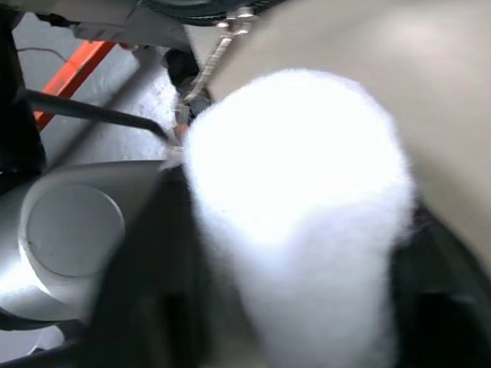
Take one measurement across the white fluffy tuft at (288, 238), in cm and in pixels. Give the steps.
Actual span ≈ 3.1 cm
Endpoints: (216, 259), (413, 203)
Span in the image = sqrt((413 - 216)^2 + (259 - 203)^2) = 205 px
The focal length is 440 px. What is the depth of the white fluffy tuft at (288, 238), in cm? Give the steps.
Distance = focal length * actual span / span in the image = 440 * 3.1 / 205 = 6.7 cm
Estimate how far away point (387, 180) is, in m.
0.066
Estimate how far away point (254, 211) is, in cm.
6.6
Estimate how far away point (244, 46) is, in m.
0.128
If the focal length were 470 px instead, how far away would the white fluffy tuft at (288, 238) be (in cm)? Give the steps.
Distance = focal length * actual span / span in the image = 470 * 3.1 / 205 = 7.1 cm
